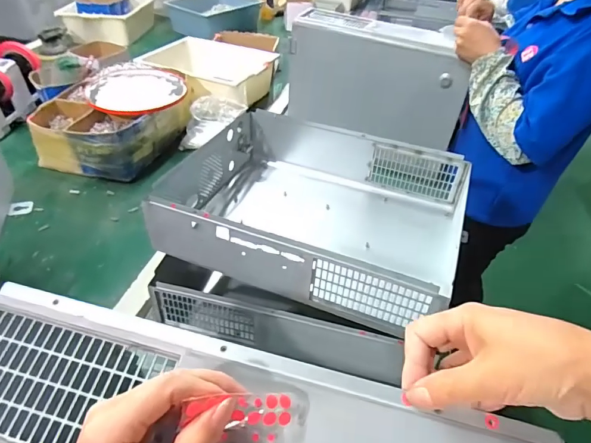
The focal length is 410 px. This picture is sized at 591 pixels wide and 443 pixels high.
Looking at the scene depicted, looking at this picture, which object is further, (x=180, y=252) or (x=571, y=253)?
(x=571, y=253)

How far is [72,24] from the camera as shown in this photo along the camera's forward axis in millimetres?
1443

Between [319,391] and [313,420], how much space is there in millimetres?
17

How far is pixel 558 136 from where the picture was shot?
2.347 feet

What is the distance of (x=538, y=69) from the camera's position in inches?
27.80

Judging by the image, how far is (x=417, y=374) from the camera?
0.854 ft

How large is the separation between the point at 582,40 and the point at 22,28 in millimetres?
1730

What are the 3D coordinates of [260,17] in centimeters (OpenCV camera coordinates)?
(-14.5, -85.0, 170.0)

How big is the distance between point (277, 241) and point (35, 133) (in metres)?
0.693

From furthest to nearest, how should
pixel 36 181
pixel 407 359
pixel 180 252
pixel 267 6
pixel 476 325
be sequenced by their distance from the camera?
pixel 267 6
pixel 36 181
pixel 180 252
pixel 407 359
pixel 476 325

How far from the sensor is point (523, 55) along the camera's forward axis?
74.8cm

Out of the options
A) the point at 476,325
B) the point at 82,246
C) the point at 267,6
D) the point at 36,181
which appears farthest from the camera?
the point at 267,6

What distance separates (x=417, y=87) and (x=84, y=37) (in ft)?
3.936

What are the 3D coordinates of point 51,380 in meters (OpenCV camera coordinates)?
(-0.165, 0.108, 0.276)

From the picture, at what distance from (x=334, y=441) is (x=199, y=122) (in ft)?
3.145

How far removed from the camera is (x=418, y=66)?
110.2 cm

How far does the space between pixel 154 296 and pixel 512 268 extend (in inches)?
73.54

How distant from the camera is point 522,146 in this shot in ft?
2.412

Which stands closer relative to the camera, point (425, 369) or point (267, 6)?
point (425, 369)

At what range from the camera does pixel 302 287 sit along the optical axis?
0.538 metres

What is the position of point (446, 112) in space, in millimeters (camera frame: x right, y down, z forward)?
(418, -301, 1129)

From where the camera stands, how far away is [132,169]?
92.4 centimetres

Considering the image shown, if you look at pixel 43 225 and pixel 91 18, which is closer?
pixel 43 225
